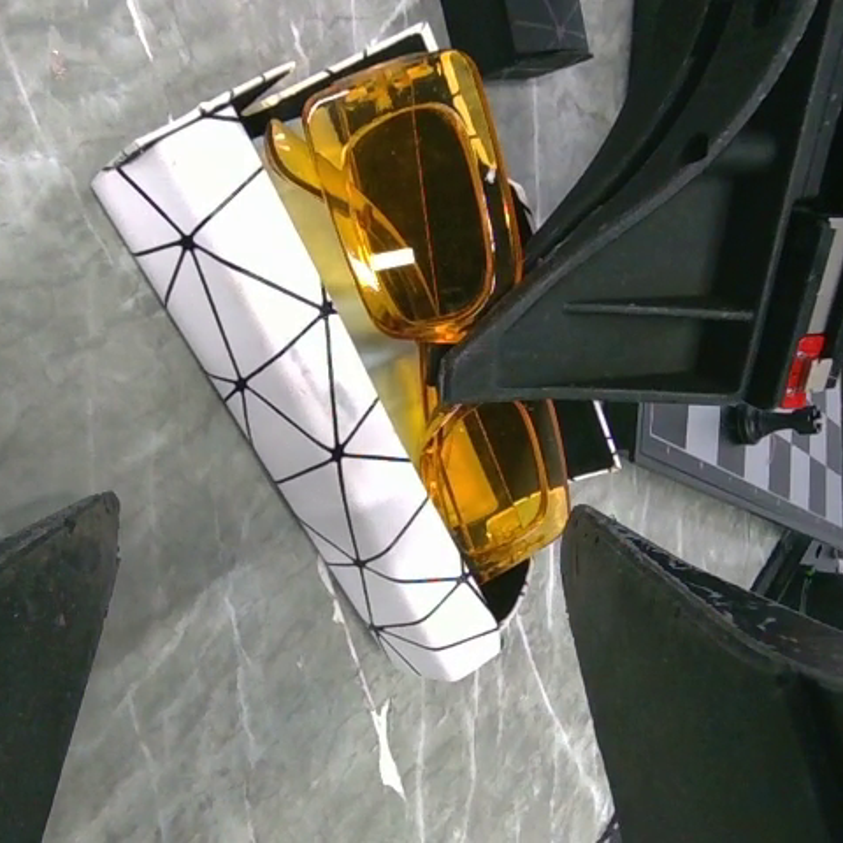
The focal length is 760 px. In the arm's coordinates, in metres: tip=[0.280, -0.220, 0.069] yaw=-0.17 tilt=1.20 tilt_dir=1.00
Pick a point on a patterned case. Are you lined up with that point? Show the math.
Patterned case: pixel (187, 194)
Spot straight below the gripper: (180, 517)
Error right in the picture ≈ -0.019 m
Error up in the picture ≈ 0.070 m
Picture right, in the arm's axes = (cos(yaw), sin(yaw)) = (cos(-0.17), sin(-0.17)) = (0.986, -0.169)
Picture up, in the arm's axes = (-sin(yaw), cos(yaw)) = (0.169, 0.986)
Move = error right · picture right + error up · picture up = -0.019 · (0.986, -0.169) + 0.070 · (0.169, 0.986) = (-0.007, 0.072) m
Target = tip + move = (0.280, -0.220) + (-0.007, 0.072) = (0.273, -0.148) m
Distance to move = √((-0.007)² + 0.072²) = 0.072 m
Lined up (within 0.02 m)? 0.072 ≥ 0.02, so no
